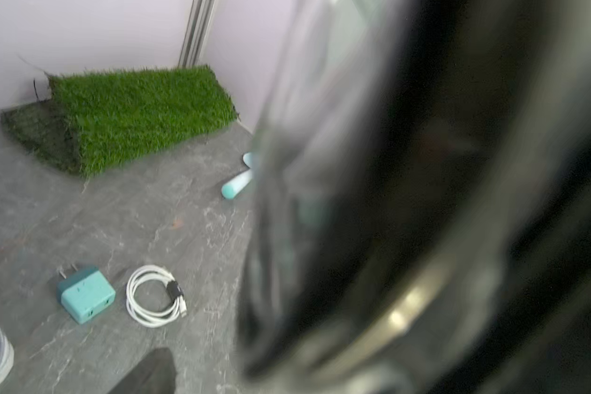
How far is it from the fingertips to the teal adapter (centimeters)? Answer in a sentence. Distance from the claw tips to the teal adapter is estimated at 34 cm.
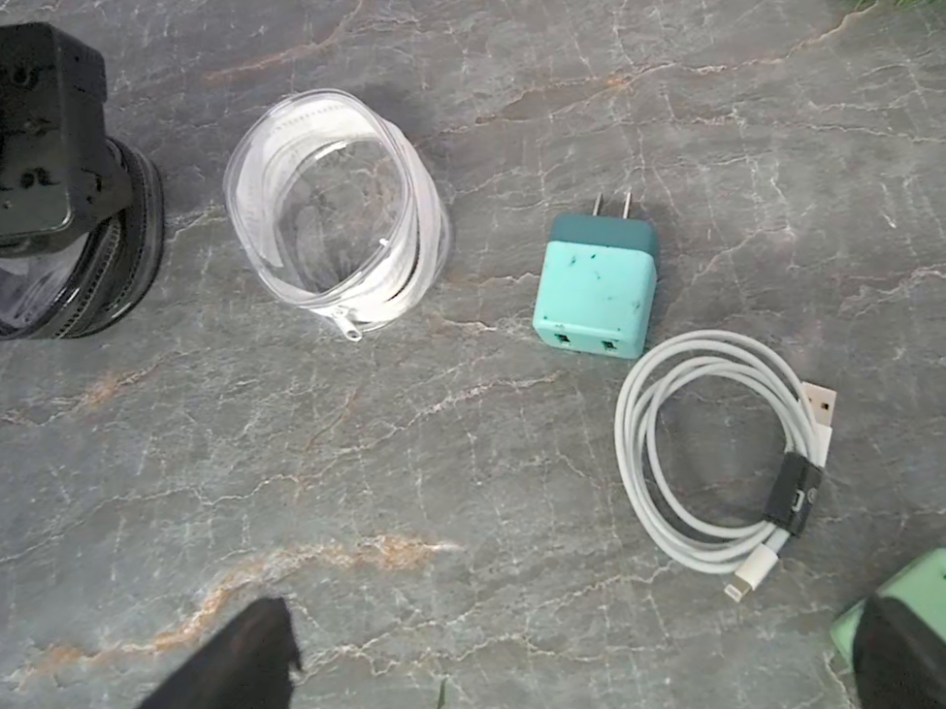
How far is it from the fingertips to the pale green cube adapter at (935, 587) (centimeters)? Answer in a sentence. Distance from the claw tips to the pale green cube adapter at (935, 587) is estimated at 14 cm.
